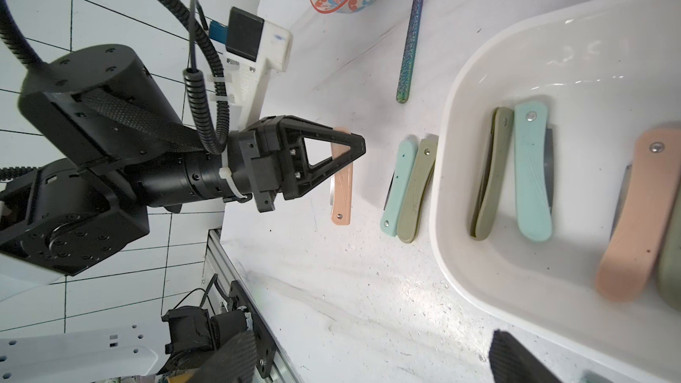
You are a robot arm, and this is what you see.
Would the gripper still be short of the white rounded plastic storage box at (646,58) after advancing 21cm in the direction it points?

No

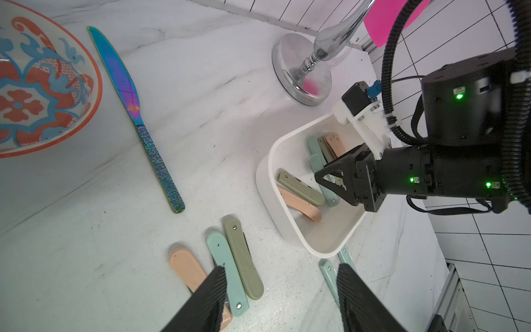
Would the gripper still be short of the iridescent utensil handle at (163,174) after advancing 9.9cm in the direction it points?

Yes

